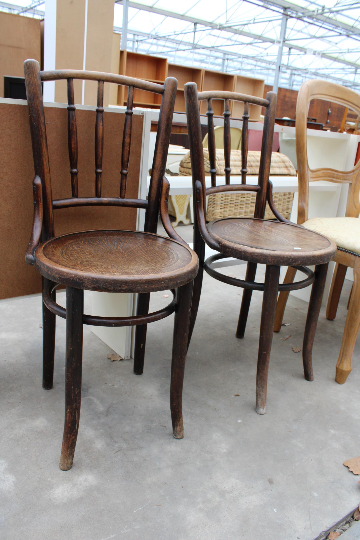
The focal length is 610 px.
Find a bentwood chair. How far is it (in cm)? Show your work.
Pixel: (102, 248)
Endpoints: (69, 468), (89, 73)
Span in pixels = √((89 - 69)² + (468 - 73)²) = 396 px
True span ≈ 97.5 cm
Depth = focal length · true span / span in pixels = 610 · 97.5 / 396 = 150.2 cm
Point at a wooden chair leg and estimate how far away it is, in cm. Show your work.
Pixel: (72, 376)
Endpoints: (67, 470), (77, 290)
Span in pixels = √((77 - 67)² + (470 - 290)²) = 180 px
True span ≈ 42.7 cm
Depth = focal length · true span / span in pixels = 610 · 42.7 / 180 = 144.7 cm
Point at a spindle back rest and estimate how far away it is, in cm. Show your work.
Pixel: (72, 141)
Endpoints: (33, 60), (156, 227)
Span in pixels = √((156 - 33)² + (227 - 60)²) = 207 px
True span ≈ 54.3 cm
Depth = focal length · true span / span in pixels = 610 · 54.3 / 207 = 160.0 cm
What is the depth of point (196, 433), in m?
1.663
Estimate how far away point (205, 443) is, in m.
1.629
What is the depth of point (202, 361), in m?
2.014
